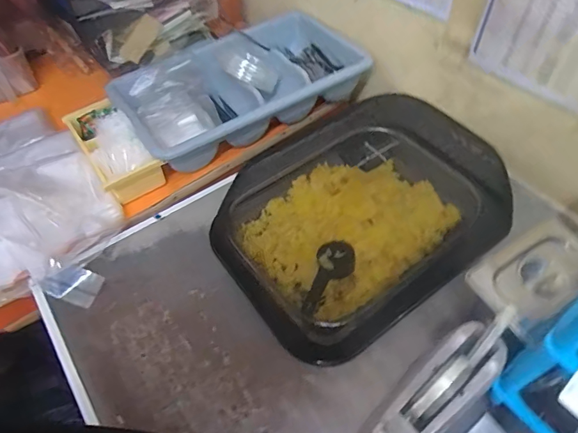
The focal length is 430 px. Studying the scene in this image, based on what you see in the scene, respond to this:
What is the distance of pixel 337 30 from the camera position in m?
0.970

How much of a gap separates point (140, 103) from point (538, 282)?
2.422 feet

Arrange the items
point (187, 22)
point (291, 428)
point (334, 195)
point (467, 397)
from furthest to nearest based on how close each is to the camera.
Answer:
1. point (187, 22)
2. point (334, 195)
3. point (291, 428)
4. point (467, 397)

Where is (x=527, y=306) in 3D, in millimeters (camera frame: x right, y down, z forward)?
(296, 112, 533)

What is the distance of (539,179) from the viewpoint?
76.5cm

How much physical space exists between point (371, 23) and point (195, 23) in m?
0.386

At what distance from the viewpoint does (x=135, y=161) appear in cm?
72.9

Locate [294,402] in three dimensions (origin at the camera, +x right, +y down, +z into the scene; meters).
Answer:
(0.007, 0.239, 0.550)

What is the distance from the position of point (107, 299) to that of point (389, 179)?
0.478 metres

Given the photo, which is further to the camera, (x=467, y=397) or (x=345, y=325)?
(x=345, y=325)

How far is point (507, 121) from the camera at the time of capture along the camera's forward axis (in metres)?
0.765

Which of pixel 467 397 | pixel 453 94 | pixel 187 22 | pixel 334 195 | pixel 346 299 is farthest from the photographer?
pixel 187 22

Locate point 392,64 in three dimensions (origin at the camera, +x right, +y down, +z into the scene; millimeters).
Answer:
(230, -337, 950)

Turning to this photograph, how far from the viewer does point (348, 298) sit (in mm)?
588

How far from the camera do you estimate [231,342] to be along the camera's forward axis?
59.3 cm

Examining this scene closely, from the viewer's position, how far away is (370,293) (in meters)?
0.590

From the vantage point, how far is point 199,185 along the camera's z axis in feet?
2.625

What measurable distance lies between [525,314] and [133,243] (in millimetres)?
566

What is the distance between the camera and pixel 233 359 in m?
0.579

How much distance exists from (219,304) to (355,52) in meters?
0.667

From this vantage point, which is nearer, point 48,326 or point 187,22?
point 48,326

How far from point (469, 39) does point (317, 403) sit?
63.2cm
